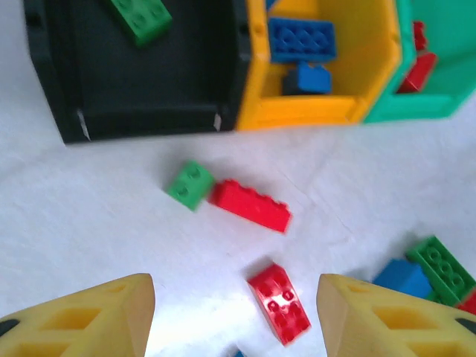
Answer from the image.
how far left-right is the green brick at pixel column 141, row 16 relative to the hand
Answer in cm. left: 6.8 cm
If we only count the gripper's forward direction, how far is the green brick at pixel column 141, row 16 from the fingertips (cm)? 17.7 cm
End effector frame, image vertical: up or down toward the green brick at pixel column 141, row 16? up
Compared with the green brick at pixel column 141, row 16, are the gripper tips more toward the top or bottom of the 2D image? bottom
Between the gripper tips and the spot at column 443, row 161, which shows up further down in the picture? the gripper tips
